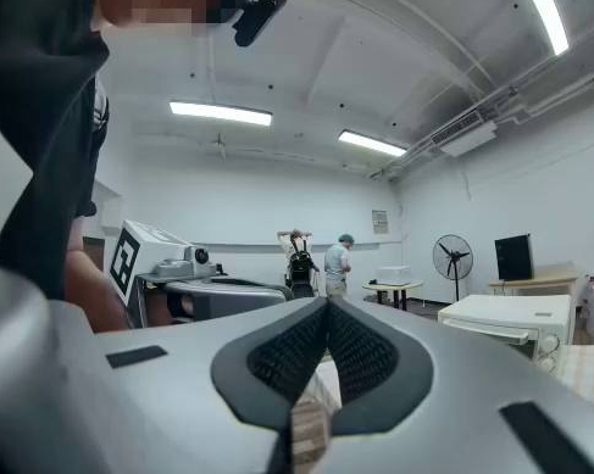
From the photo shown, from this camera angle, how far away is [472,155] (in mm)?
2141

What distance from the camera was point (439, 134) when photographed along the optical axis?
202.9cm

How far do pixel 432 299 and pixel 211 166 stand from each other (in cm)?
506.5

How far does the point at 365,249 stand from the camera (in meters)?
3.758

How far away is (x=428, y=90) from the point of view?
1690mm

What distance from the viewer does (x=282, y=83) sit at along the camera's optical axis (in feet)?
6.444

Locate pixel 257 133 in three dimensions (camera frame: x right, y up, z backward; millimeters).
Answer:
(-752, 1802, -2975)

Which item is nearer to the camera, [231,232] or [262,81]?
[262,81]

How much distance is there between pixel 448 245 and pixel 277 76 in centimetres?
370.6

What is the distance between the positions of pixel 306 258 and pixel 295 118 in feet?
7.309

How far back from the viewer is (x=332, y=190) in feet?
12.081

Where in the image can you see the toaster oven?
(511,321)

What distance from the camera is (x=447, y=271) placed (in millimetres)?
2524

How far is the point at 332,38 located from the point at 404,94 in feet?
4.459

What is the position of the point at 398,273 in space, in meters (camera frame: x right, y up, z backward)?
(1.479, -0.589, -2.483)

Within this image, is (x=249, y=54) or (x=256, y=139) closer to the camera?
(x=249, y=54)

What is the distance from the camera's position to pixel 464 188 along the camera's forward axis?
241.1 cm

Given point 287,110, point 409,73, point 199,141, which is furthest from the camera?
point 199,141
